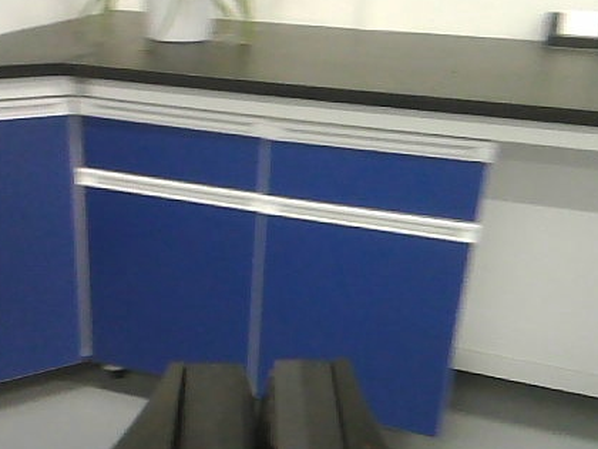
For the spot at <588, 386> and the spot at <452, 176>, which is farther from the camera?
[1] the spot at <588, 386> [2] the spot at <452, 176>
[1]
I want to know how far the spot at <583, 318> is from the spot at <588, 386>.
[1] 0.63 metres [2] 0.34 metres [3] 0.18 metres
[3]
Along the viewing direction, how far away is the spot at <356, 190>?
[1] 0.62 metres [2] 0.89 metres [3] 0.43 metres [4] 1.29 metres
[4]
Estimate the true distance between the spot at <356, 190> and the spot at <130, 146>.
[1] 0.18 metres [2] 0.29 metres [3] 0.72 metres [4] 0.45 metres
[4]
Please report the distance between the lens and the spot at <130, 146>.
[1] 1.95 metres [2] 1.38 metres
[2]
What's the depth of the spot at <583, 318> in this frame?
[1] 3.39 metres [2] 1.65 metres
[2]
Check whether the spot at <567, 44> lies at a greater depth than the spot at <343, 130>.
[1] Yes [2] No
[1]
